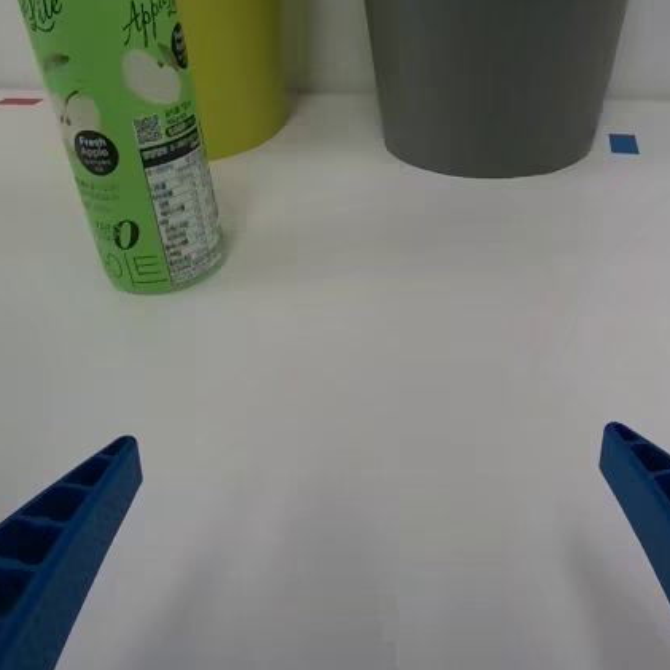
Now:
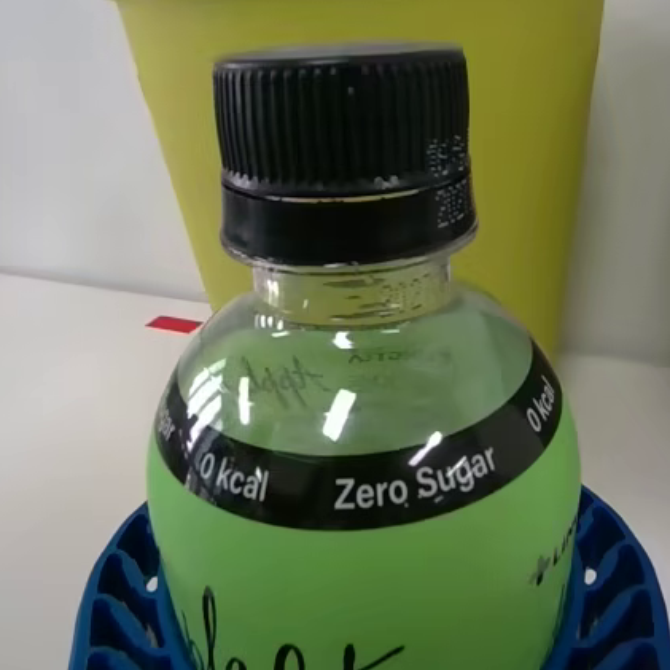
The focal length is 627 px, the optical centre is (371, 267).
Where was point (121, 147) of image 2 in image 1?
out of view
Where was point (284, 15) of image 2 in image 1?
out of view
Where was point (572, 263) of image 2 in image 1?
[305, 26]
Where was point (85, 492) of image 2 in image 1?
out of view
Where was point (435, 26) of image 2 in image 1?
out of view
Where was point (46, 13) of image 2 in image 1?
out of view
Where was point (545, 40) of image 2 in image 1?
out of view
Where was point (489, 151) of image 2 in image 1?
out of view
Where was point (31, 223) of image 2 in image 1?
out of view
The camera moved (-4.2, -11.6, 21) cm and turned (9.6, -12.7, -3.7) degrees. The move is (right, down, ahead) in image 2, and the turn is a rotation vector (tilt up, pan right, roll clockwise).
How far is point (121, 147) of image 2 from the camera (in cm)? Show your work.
Same point in image 1: out of view, so can't triangulate
Depth ≈ 48.3 cm
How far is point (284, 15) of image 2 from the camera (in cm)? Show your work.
Same point in image 1: out of view, so can't triangulate
Depth ≈ 18.5 cm
